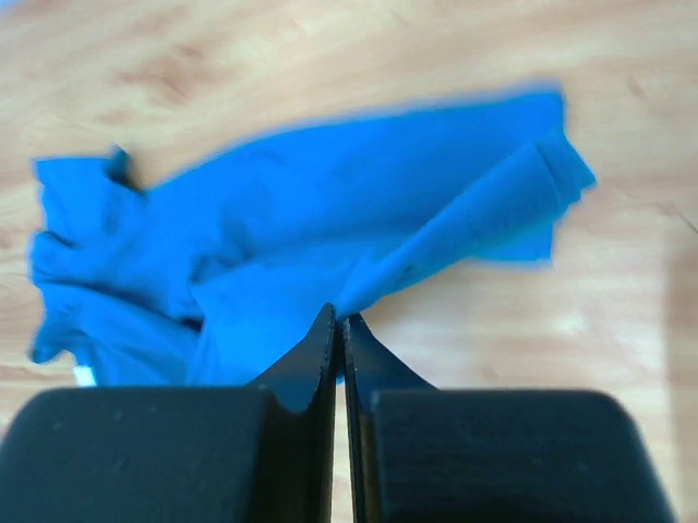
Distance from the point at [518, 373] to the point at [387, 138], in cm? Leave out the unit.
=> 20.0
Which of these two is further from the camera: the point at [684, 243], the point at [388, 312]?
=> point at [388, 312]
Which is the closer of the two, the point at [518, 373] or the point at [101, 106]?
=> point at [518, 373]
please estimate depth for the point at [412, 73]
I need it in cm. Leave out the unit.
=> 32.0
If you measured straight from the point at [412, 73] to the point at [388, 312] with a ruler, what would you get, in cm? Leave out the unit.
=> 18.6
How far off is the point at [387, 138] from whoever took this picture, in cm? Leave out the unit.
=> 32.7
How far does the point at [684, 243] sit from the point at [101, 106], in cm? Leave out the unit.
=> 54.2
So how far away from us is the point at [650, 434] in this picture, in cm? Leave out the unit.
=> 27.4
